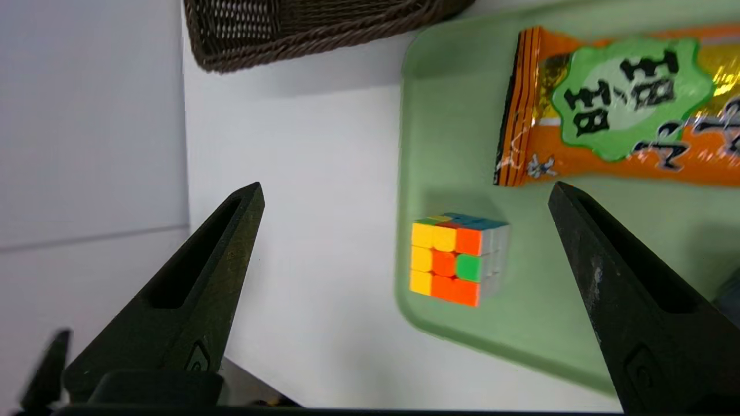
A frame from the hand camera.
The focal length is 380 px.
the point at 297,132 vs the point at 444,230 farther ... The point at 297,132.
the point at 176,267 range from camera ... 8.3cm.
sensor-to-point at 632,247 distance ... 8.9cm.
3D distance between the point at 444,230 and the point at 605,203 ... 11.1cm.
